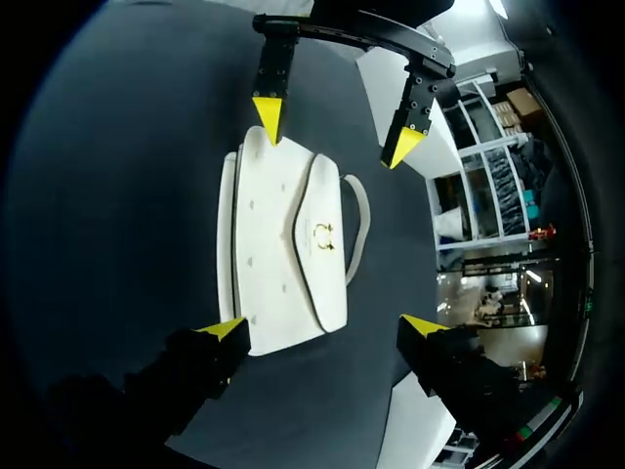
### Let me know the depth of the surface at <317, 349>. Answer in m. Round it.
0.25 m

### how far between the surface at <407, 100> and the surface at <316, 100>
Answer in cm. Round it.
26 cm

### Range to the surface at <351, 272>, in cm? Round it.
31 cm

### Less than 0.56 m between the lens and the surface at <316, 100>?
Yes

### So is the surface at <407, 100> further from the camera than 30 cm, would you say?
No

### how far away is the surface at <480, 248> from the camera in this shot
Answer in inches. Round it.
79 in

